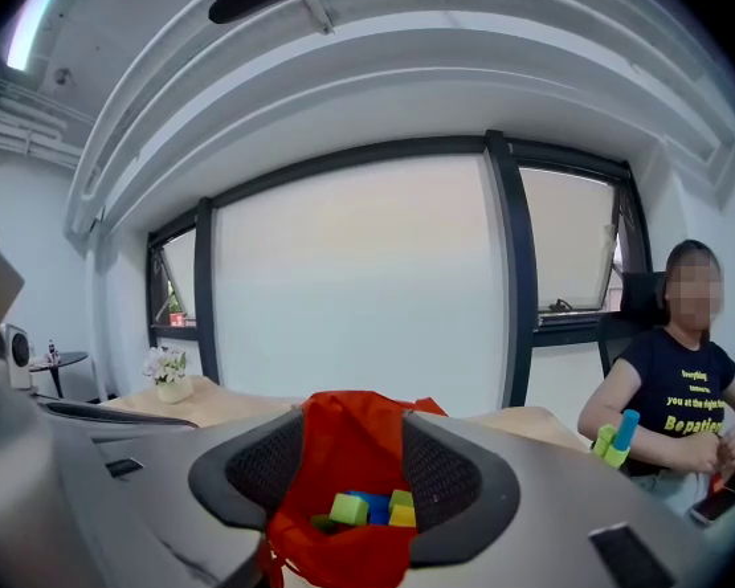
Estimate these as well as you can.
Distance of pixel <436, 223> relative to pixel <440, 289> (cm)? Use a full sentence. From pixel <440, 289> to pixel <436, 223> it is 28.2 cm.
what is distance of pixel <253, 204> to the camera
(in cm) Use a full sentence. Along the camera's viewing axis, pixel <253, 204> is 101.2 cm out.
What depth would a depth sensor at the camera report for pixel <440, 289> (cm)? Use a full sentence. The estimated depth of pixel <440, 289> from the camera is 80.4 cm.
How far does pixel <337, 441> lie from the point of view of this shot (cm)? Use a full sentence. The range from the camera to pixel <337, 441> is 16.9 cm.
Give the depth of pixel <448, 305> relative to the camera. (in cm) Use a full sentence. The distance from the camera to pixel <448, 305> comes out to 79.6 cm.
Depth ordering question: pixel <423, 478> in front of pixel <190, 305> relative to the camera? Yes.
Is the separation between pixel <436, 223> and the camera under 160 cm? Yes.
